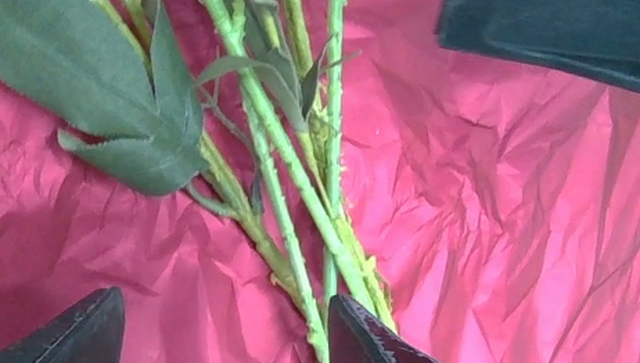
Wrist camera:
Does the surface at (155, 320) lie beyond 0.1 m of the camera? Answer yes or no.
yes
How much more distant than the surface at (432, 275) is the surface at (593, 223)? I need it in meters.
0.060 m
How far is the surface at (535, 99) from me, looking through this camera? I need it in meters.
0.272 m
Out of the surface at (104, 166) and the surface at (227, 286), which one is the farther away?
the surface at (227, 286)
